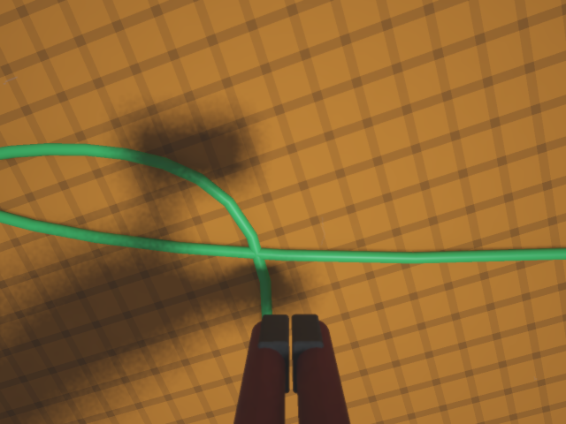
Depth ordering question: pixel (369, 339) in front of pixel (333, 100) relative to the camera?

no

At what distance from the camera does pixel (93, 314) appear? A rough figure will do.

167 millimetres

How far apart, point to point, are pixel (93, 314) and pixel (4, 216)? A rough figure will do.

64 millimetres

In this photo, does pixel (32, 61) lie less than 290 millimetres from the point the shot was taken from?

yes

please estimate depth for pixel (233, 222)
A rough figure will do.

155 millimetres

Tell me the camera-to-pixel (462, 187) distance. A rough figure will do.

150 millimetres

